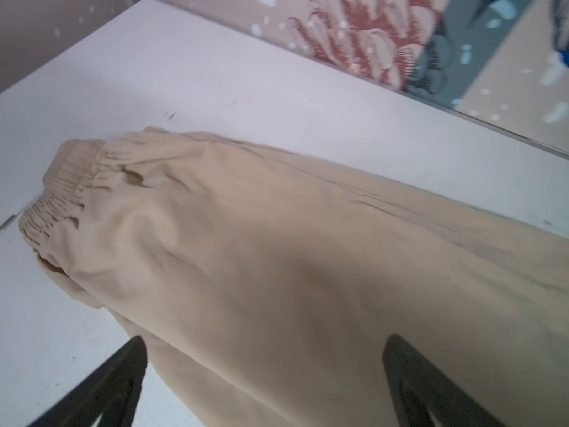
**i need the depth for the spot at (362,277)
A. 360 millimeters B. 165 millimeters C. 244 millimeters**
C. 244 millimeters

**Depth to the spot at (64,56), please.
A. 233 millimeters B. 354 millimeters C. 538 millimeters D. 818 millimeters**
B. 354 millimeters

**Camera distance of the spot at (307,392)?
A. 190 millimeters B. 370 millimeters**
A. 190 millimeters

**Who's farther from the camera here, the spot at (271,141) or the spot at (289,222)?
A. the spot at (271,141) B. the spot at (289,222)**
A. the spot at (271,141)

